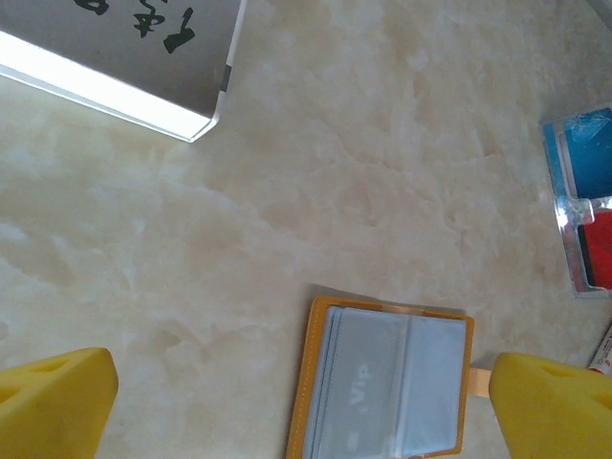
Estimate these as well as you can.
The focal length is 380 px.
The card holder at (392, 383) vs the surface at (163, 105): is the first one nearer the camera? Nope.
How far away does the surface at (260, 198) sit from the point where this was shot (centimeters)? 21.0
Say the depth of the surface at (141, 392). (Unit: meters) 0.174
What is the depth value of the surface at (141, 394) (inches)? 6.8
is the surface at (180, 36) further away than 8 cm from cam Yep.
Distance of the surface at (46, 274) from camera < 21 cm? Yep.
